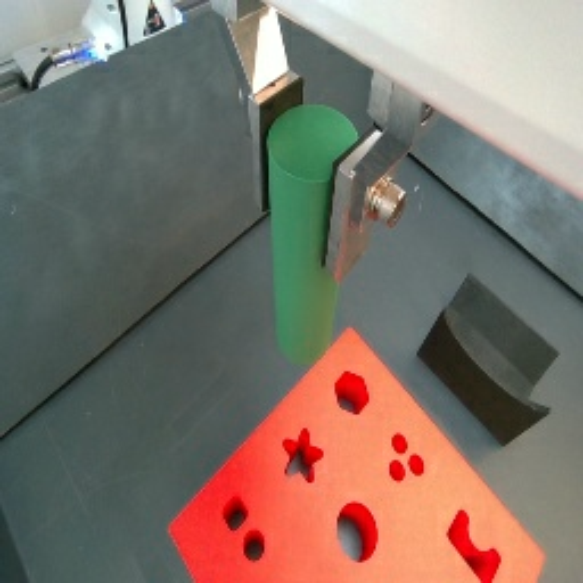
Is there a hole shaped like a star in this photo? Yes, there is.
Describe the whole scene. A gripper with two metal jaws holds a green cylinder upright above a dark grey surface. Below it is a red board with cutouts in several shapes, and a dark block with a curved side sits to the right. Part of some white equipment with a blue light is visible at the top left.
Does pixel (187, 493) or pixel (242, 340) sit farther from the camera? pixel (242, 340)
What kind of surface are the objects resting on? A flat, dark grey surface
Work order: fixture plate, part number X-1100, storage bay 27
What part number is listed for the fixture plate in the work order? The part number listed is X-1100.
